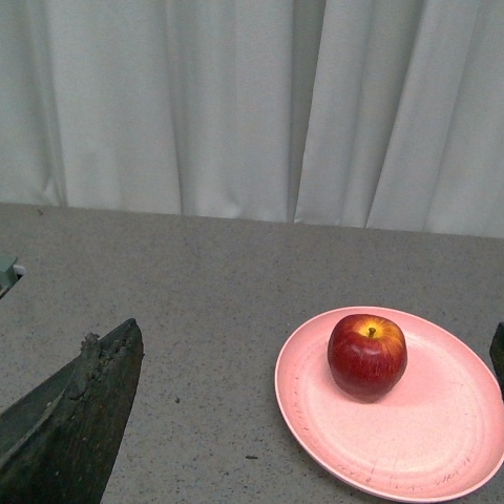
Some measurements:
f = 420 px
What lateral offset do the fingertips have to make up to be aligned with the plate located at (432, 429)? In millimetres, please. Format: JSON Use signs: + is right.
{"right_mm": 141}
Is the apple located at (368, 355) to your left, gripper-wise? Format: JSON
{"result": false}
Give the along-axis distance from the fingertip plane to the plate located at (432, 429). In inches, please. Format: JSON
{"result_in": 7.3}
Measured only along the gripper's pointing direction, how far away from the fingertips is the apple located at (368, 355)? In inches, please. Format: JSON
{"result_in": 8.4}
